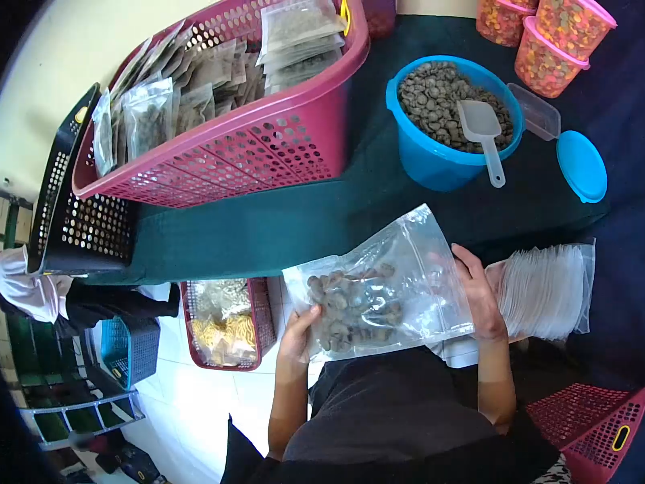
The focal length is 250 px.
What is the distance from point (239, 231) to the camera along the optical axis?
0.52 meters

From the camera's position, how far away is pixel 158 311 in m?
1.44

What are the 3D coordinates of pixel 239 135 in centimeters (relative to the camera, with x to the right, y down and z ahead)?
(-9.8, -11.9, 25.4)

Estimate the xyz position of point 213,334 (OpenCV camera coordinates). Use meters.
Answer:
(-0.500, 0.412, 0.983)

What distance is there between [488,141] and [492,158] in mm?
27

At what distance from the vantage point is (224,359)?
97.8cm

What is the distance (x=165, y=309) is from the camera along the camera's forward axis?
1.45 m

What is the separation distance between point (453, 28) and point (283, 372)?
103.3 cm

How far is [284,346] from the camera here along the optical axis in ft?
1.01

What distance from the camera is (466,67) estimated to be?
286 millimetres

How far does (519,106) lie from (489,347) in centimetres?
35.7

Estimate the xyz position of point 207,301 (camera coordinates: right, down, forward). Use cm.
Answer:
(-57.3, 28.9, 110.0)

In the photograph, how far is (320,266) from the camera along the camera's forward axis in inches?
11.90

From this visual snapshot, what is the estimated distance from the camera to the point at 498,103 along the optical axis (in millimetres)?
277

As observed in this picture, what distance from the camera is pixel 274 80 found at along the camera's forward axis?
1.114 ft
